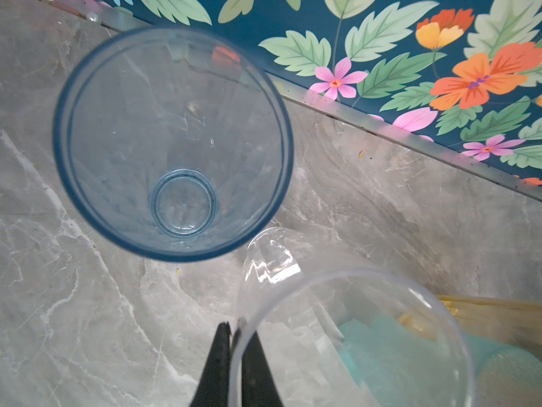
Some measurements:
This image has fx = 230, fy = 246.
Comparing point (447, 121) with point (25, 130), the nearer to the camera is point (25, 130).
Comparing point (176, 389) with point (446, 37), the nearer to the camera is point (176, 389).
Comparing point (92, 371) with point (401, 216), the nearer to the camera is point (92, 371).
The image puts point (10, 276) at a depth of 14.9 centimetres.
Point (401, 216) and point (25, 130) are 39.4 centimetres apart.
